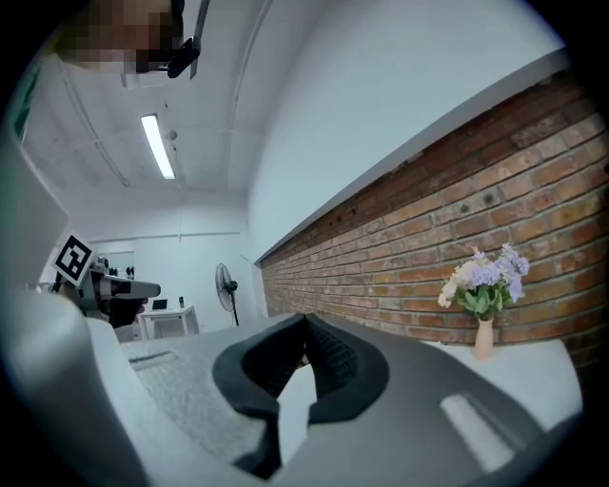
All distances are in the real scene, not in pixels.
Pixel (332, 161) and pixel (245, 115) are 74 inches apart.
Pixel (332, 161) appears at a camera distance of 24 inches.
Pixel (245, 115) lies at roughly 59 inches from the camera.
